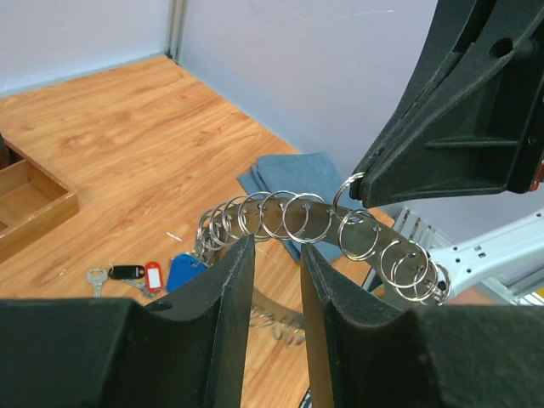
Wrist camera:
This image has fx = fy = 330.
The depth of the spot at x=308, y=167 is 71.7 cm.
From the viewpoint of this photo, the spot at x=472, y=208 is 70.3 cm away.
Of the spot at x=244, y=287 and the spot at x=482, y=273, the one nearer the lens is the spot at x=244, y=287.
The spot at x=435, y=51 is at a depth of 15.1 cm.
